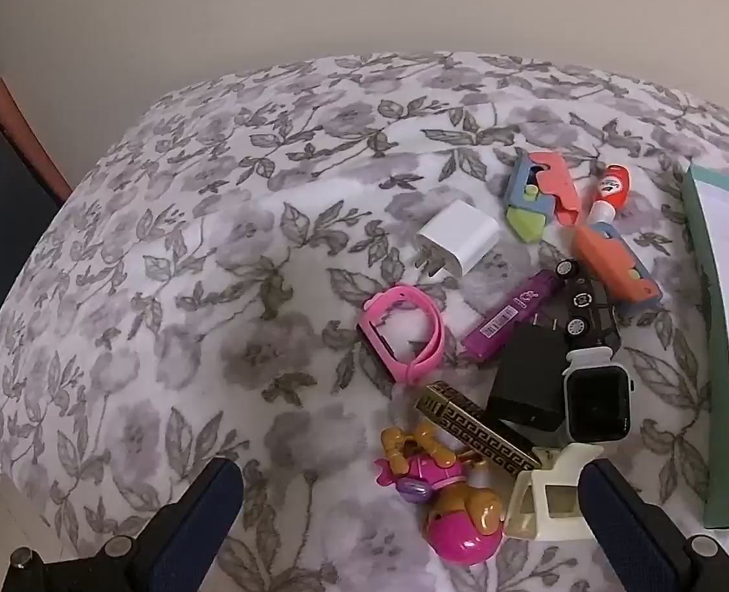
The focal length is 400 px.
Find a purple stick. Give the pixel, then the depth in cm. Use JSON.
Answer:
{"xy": [514, 311], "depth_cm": 23.4}

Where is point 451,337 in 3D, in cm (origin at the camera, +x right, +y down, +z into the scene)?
(5.5, 2.6, 24.6)

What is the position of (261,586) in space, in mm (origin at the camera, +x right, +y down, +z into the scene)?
(-66, 166, 182)

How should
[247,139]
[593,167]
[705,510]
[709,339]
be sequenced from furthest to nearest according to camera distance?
[247,139] > [593,167] > [709,339] > [705,510]

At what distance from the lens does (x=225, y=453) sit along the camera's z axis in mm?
236

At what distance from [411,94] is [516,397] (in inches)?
14.75

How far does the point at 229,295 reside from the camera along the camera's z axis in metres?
0.309

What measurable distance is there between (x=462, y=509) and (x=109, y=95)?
1.094 m

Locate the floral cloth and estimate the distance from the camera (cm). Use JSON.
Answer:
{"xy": [202, 265], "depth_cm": 33.7}

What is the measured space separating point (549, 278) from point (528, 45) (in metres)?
0.404

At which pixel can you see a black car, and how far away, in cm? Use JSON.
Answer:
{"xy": [583, 308], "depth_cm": 20.1}

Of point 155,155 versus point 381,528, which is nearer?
point 381,528

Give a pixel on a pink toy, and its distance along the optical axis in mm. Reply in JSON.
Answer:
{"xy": [461, 518], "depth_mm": 155}

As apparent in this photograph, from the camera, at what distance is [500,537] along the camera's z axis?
152mm

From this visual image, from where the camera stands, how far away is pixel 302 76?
52.6 cm

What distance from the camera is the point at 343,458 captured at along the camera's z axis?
21.8 cm

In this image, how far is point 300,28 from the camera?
53.8 centimetres

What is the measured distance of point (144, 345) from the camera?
1.005 feet

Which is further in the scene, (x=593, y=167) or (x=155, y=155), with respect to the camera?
(x=155, y=155)

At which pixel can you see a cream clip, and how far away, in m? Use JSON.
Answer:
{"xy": [545, 502], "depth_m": 0.143}

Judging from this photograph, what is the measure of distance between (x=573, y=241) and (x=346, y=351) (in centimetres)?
17.4

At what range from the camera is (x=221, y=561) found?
0.641 ft

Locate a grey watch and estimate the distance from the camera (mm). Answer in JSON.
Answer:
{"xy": [593, 398], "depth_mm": 161}
